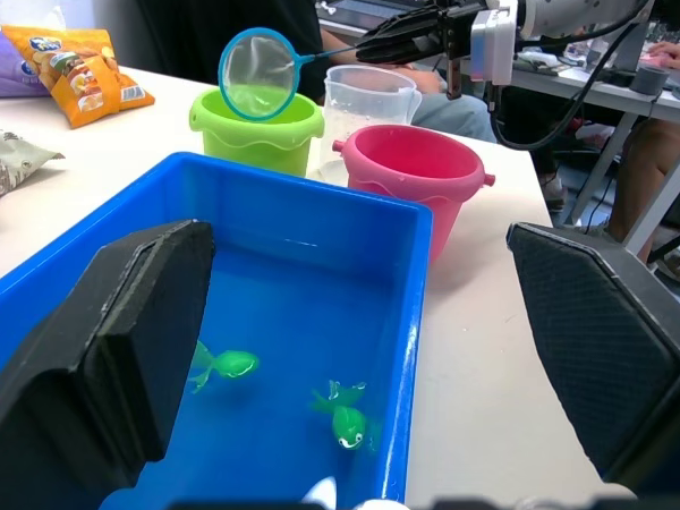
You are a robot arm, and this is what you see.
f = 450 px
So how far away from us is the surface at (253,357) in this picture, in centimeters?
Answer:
It's 24.3 centimeters away.
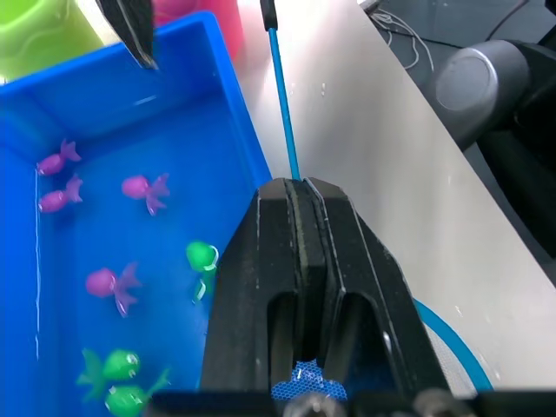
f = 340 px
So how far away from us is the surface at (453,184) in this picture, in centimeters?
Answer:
It's 26.0 centimeters away.
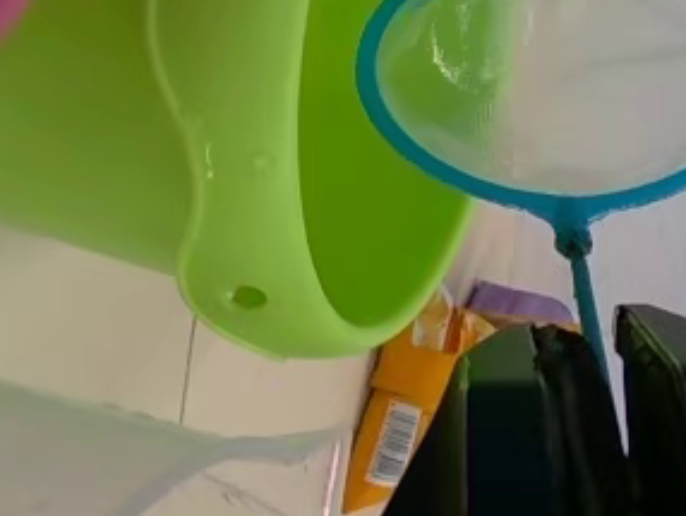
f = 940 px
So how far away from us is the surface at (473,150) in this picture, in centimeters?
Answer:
It's 16.7 centimeters away.
